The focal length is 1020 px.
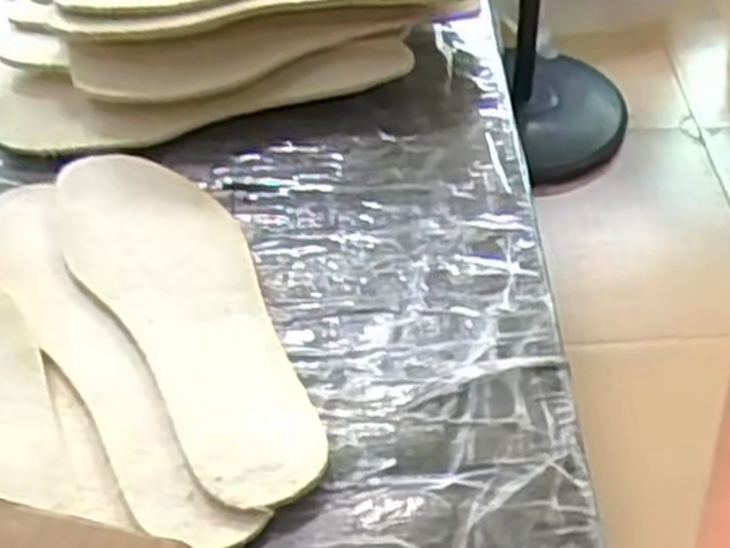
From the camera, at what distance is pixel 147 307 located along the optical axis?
21.26 inches

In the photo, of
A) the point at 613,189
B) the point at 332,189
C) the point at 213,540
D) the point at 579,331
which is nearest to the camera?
the point at 213,540

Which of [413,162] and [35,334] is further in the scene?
[413,162]

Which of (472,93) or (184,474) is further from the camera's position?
(472,93)

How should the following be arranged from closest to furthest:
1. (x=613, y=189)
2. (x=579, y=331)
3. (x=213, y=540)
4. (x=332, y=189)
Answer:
(x=213, y=540), (x=332, y=189), (x=579, y=331), (x=613, y=189)

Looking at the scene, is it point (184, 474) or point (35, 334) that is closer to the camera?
point (184, 474)

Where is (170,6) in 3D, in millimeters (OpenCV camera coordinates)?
(-120, -165, 633)

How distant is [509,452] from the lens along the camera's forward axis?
1.583 ft

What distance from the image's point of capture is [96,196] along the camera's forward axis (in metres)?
0.60

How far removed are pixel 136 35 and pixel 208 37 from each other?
0.143 ft

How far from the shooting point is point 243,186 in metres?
0.62

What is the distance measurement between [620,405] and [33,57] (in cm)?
106.8

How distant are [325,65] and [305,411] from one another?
10.08 inches

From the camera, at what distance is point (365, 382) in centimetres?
51.9

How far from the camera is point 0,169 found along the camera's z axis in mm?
640

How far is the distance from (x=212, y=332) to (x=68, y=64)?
0.738 ft

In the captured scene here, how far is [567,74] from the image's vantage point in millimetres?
2054

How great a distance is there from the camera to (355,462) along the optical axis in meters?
0.48

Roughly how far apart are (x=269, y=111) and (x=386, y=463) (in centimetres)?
27.7

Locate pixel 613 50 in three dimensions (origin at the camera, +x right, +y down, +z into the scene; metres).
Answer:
(0.535, -0.482, 2.177)

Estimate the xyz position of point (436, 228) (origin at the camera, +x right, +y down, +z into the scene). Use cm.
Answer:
(4.2, -2.6, 59.6)

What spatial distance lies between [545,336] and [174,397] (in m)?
0.19

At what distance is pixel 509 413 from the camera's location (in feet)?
1.63
